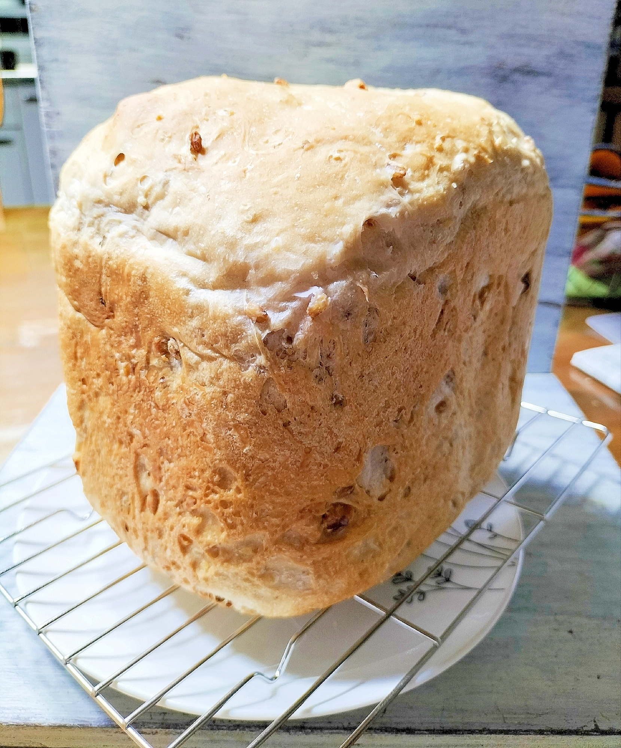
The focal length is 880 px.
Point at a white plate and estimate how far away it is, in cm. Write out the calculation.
Position in the image: (220, 621)
Edges: (18, 587), (486, 632)
Size in pixels = √((486 − 18)² + (632 − 587)²) = 470 px
True size ≈ 17.3 cm
Distance from the camera = focal length × true size ÷ size in pixels = 880 × 17.3 ÷ 470 = 32.4 cm
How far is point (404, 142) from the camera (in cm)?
28.9
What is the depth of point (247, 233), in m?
0.264
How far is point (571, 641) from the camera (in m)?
0.338
